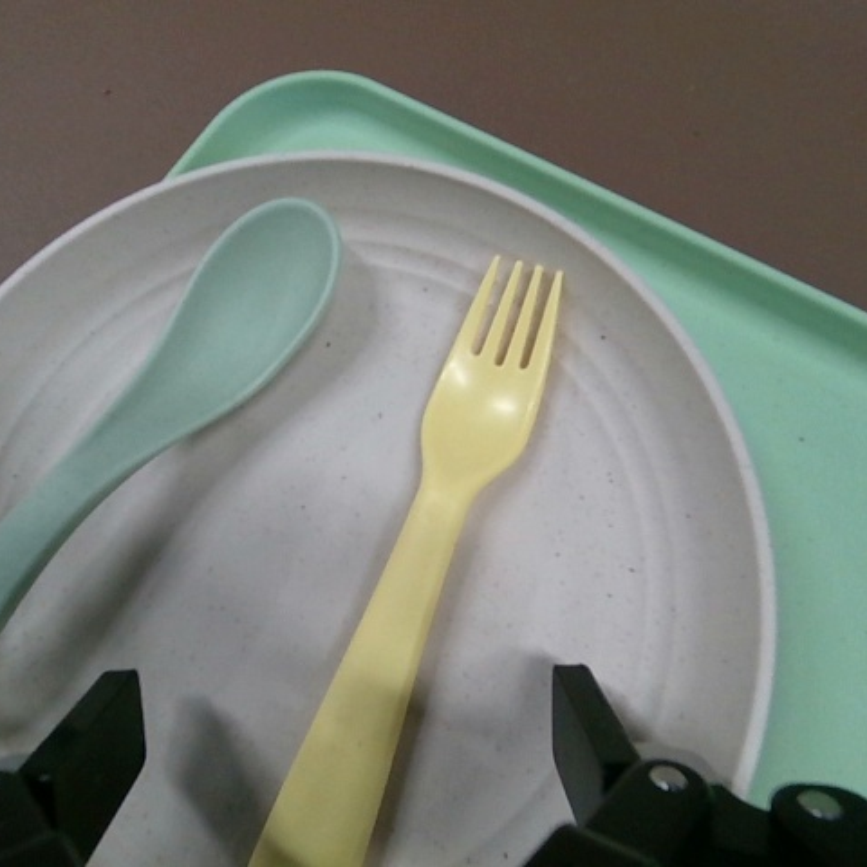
Question: If the plate located at (302, 522) had to be moved to sit on the centre marker, should it go right or left?
Answer: Right

Question: If I drag the spoon located at (139, 436) straight away from the fork located at (428, 560), which way does it move in the image, left or right?
Answer: Left

Question: Suppose the spoon located at (139, 436) gets towed away from the fork located at (428, 560). Which side of the spoon located at (139, 436) is at the back, right or left?
Answer: Right

